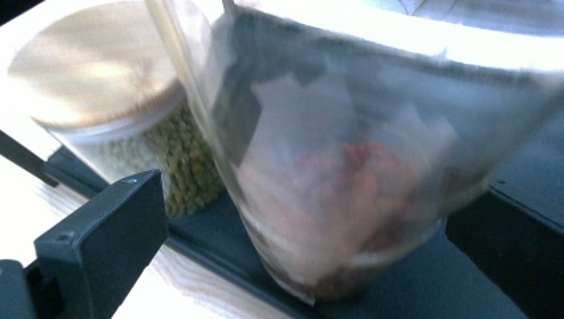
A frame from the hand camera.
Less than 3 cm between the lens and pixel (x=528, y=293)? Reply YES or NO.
NO
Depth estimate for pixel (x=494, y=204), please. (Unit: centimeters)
7.2
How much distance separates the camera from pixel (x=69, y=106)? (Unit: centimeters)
9.2
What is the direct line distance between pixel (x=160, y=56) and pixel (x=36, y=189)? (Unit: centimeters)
15.3
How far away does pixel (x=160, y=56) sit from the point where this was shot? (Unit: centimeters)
10.6
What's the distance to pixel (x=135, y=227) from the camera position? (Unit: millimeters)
71
